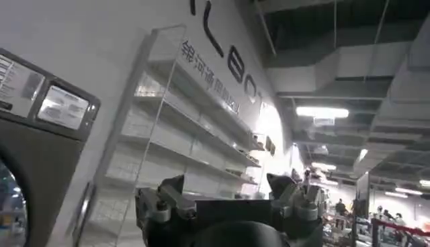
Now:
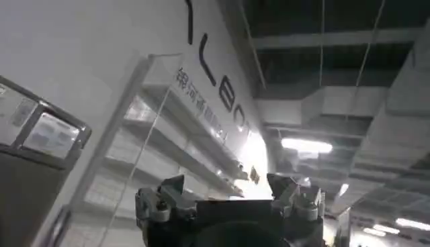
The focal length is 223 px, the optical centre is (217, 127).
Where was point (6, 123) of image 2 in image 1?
[17, 96]
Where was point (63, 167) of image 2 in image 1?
[79, 138]
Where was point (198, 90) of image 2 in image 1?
[206, 62]
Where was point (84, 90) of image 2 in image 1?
[93, 70]
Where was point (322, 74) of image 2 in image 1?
[337, 33]
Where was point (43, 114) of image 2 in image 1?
[51, 87]
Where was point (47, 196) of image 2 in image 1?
[67, 165]
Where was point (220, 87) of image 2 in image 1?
[229, 58]
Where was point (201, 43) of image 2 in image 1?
[205, 12]
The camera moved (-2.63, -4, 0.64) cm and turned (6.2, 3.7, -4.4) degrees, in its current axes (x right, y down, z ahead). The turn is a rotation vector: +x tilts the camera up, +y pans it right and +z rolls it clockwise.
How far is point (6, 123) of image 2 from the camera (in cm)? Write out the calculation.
Match in image 1: (17, 96)
Lens distortion: small
Without the rotation = (17, 96) rotated by (-6.2, -3.7, 4.4) degrees = (-5, 103)
Shift in y = 103 − 123 = -20 px
Pixels from centre = 103 − 127 = -24 px
Depth = (focal length × move down − pixels from centre × move ahead) ÷ shift = (223 × (-4) − (-24) × 0.64) ÷ (-20) = (-892 − (-15.36)) ÷ (-20) = -876.64 ÷ (-20) = 43.8 cm
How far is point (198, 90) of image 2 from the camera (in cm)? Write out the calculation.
Match in image 1: (206, 62)
Lens distortion: small
Without the rotation = (206, 62) rotated by (-6.2, -3.7, 4.4) degrees = (196, 86)
Shift in y = 86 − 90 = -4 px, too small to triangulate
Depth by eye ≈ 250.7 cm
